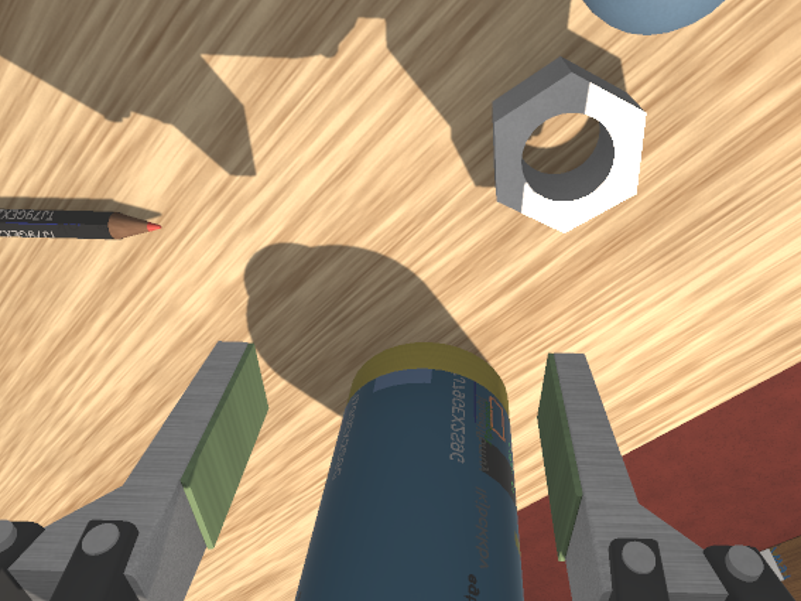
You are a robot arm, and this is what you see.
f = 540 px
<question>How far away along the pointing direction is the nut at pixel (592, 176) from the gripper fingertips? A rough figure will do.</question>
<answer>6 cm</answer>
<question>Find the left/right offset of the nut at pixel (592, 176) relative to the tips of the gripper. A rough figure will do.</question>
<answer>5 cm right</answer>
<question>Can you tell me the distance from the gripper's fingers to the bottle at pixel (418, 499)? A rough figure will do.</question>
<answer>5 cm</answer>
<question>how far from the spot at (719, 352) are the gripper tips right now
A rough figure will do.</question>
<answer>14 cm</answer>
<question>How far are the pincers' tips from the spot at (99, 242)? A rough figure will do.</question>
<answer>13 cm</answer>
